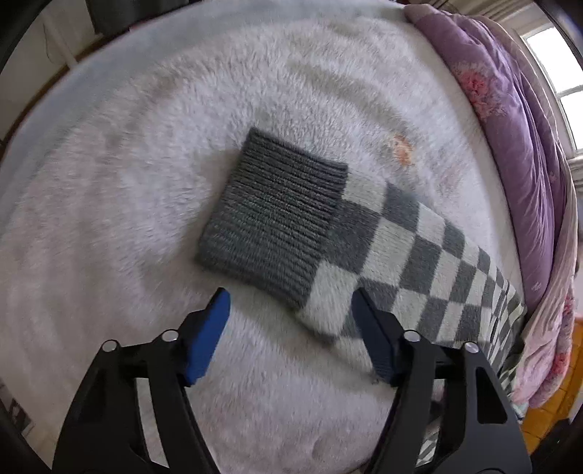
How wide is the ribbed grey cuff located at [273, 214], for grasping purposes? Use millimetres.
88 millimetres
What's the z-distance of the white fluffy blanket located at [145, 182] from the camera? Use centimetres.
14.9 centimetres
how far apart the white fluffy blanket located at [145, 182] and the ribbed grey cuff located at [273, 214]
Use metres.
0.109 metres
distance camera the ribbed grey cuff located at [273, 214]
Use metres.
0.163 metres
